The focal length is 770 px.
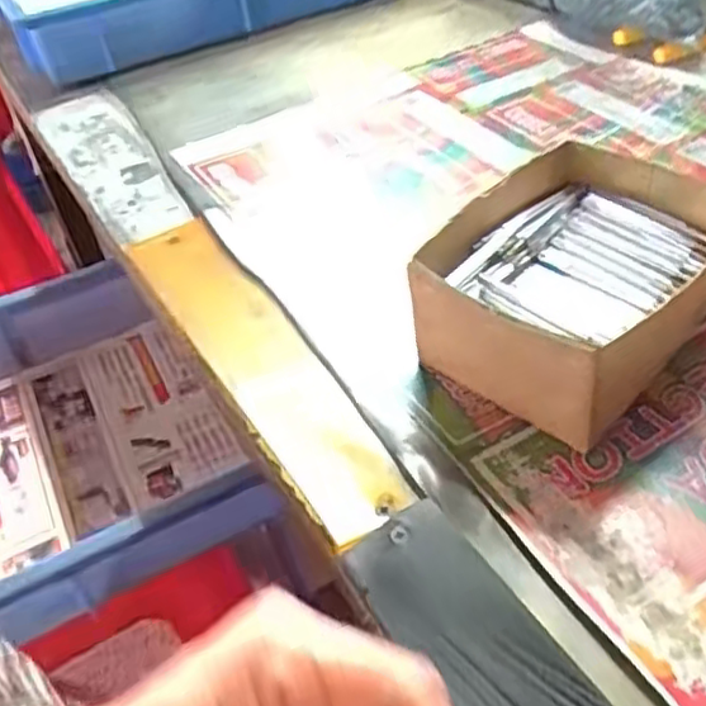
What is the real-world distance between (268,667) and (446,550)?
15.1 cm

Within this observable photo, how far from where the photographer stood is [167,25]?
758 millimetres

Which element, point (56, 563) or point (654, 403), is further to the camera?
point (56, 563)

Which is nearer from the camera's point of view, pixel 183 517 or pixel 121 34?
pixel 183 517

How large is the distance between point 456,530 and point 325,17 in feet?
2.092

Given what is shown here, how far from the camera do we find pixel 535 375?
1.171 ft

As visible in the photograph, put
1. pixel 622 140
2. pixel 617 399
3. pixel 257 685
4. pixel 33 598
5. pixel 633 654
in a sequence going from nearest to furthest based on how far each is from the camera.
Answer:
pixel 257 685, pixel 633 654, pixel 617 399, pixel 33 598, pixel 622 140

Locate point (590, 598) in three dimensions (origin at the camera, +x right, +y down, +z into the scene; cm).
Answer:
(9.7, 9.9, 32.0)

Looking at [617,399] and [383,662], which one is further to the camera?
[617,399]

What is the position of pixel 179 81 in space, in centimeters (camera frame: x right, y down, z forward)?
(-16.7, -26.2, 73.5)

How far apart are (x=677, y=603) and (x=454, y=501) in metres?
0.101

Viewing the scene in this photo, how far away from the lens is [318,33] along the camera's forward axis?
0.786 meters

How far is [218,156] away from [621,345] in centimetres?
41.4

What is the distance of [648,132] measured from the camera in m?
0.576

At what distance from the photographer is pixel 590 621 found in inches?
12.36

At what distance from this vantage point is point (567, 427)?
1.202 ft

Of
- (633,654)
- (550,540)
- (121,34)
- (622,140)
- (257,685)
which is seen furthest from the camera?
(121,34)

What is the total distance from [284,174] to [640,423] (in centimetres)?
32.8

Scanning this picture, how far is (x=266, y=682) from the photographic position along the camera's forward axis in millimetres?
205

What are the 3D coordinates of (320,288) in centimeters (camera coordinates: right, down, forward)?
(-2.6, -5.1, 61.0)

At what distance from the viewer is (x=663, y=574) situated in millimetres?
324

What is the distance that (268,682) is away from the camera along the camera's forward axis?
0.205 m

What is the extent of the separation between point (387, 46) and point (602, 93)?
231 millimetres
